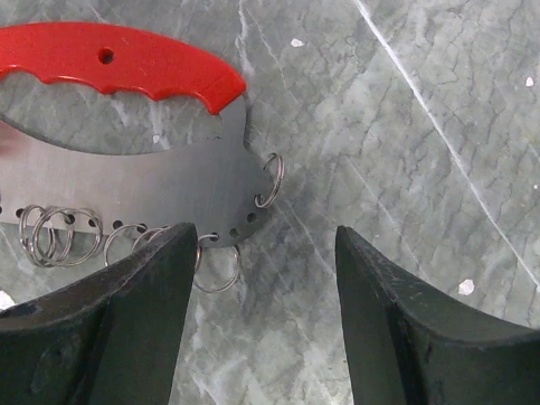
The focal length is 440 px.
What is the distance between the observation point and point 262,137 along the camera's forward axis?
190 mm

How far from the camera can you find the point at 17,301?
0.19 m

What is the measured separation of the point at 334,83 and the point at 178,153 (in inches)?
2.95

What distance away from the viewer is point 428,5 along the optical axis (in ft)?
0.63

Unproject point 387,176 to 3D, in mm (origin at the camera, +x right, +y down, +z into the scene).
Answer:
(52, -12, 191)

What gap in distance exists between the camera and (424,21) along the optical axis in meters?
0.19

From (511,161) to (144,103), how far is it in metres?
0.17

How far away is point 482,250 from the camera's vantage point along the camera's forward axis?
19.1cm

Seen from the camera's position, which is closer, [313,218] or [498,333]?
[498,333]

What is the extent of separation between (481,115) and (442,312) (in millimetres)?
143

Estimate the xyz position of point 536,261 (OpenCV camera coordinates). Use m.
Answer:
(0.119, 0.026, 0.191)

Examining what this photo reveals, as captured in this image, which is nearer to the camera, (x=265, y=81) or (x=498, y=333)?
(x=498, y=333)

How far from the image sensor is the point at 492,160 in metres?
0.19

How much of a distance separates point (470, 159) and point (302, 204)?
0.08 meters

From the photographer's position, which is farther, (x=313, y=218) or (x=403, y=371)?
(x=313, y=218)

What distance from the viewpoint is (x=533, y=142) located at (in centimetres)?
19.3

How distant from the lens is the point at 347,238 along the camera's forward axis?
0.14 meters

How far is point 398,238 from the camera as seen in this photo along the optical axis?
19.0cm

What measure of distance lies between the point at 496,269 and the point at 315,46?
0.417 ft

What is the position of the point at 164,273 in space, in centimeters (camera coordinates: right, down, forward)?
(-2.7, 1.8, 11.4)

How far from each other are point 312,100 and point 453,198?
0.08m
